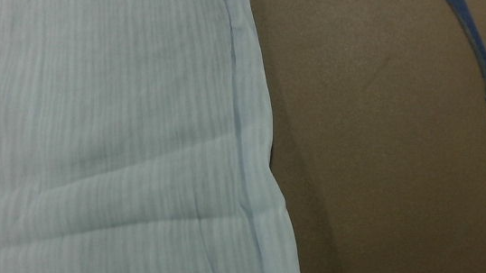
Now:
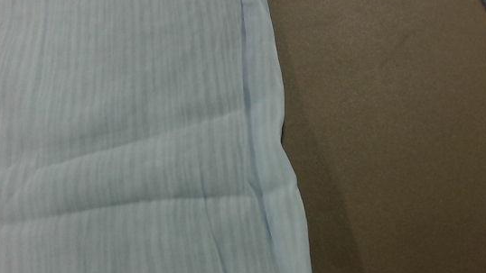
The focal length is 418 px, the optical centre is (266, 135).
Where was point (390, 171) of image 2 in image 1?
[373, 191]
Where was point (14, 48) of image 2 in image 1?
[14, 73]
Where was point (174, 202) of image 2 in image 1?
[170, 223]
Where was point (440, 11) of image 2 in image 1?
[420, 33]
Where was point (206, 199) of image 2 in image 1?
[200, 220]
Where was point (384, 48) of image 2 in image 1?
[367, 70]
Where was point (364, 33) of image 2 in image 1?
[348, 56]
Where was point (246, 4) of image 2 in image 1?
[235, 28]
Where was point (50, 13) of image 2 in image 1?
[48, 38]
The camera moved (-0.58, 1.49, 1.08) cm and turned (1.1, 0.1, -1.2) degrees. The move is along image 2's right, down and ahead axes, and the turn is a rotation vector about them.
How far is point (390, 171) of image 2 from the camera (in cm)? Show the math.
Match in image 1: (373, 191)
Lens distortion: small
With the camera's turn undone = (373, 191) rotated by (-1.1, -0.1, 1.2) degrees = (371, 201)
Parallax in y = 201 - 171 = 30 px
Pixels from centre = 201 - 135 = 66 px
Depth = (focal length * move down - pixels from centre * move ahead) / parallax = (418 * 1.49 - 66 * 1.08) / 30 = (622.82 - 71.28) / 30 = 551.54 / 30 = 18.4 cm
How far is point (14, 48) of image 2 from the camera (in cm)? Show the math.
Match in image 1: (14, 73)
Lens distortion: small
With the camera's turn undone = (14, 73) rotated by (-1.1, -0.1, 1.2) degrees = (15, 76)
Parallax in y = 76 - 48 = 28 px
Pixels from centre = 76 - 135 = -59 px
Depth = (focal length * move down - pixels from centre * move ahead) / parallax = (418 * 1.49 - (-59) * 1.08) / 28 = (622.82 - (-63.72)) / 28 = 686.54 / 28 = 24.5 cm
